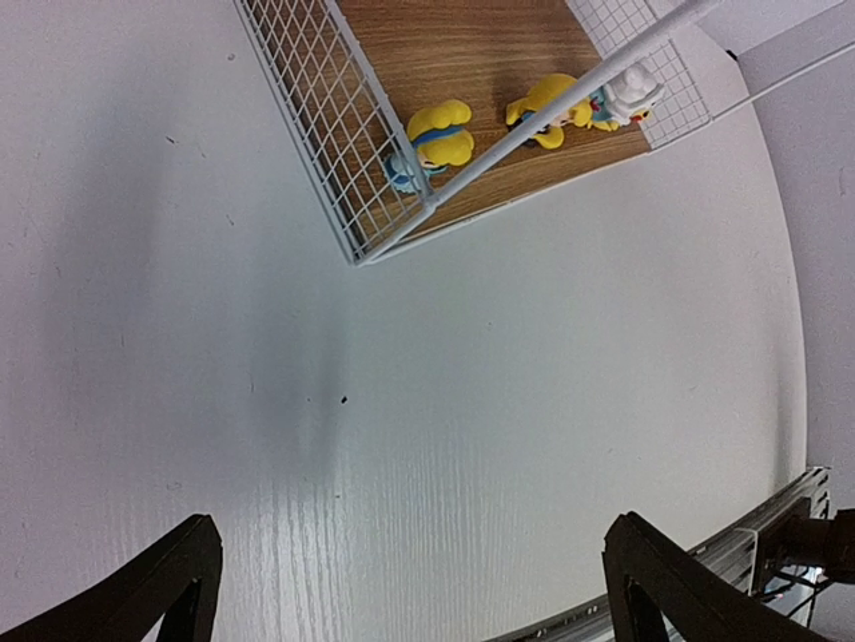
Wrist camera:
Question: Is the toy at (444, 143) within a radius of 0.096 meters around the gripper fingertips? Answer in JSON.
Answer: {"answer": false}

